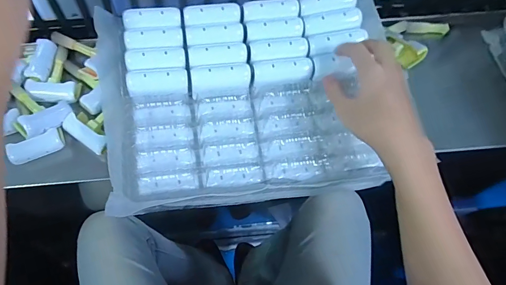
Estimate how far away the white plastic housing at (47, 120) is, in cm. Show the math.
Endpoints: (18, 129), (72, 110)
True size ≈ 8.4 cm
Size in the image = √((72 − 18)² + (129 − 110)²) = 57 px
Focal length ≈ 340 px
Distance = focal length × true size / size in the image = 340 × 8.4 / 57 = 50.1 cm
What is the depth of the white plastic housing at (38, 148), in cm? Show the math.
Endpoints: (6, 157), (63, 136)
True size ≈ 8.9 cm
Size in the image = √((63 − 6)² + (157 − 136)²) = 61 px
Distance = focal length × true size / size in the image = 340 × 8.9 / 61 = 49.6 cm
